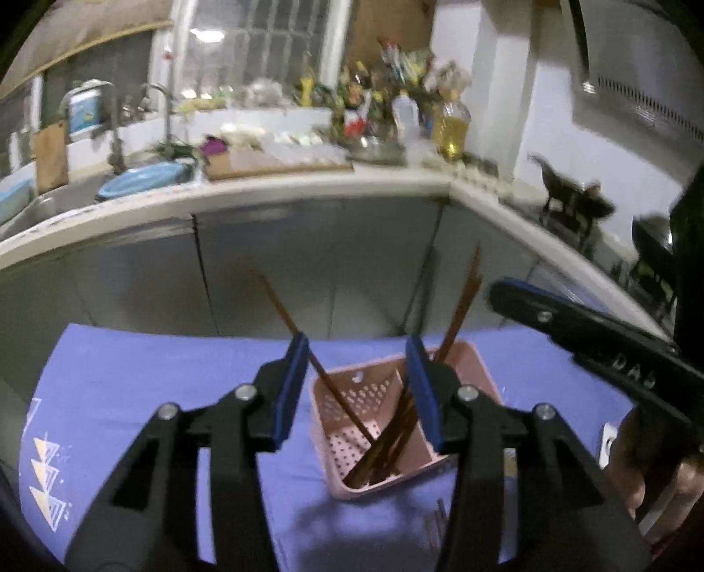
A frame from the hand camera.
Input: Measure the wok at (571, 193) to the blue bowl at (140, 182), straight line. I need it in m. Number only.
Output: 1.172
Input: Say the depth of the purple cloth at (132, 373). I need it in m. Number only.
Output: 0.249
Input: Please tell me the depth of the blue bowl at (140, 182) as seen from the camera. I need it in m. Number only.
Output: 0.495
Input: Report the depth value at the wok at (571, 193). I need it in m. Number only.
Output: 0.570
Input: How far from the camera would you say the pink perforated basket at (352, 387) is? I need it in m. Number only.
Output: 0.215
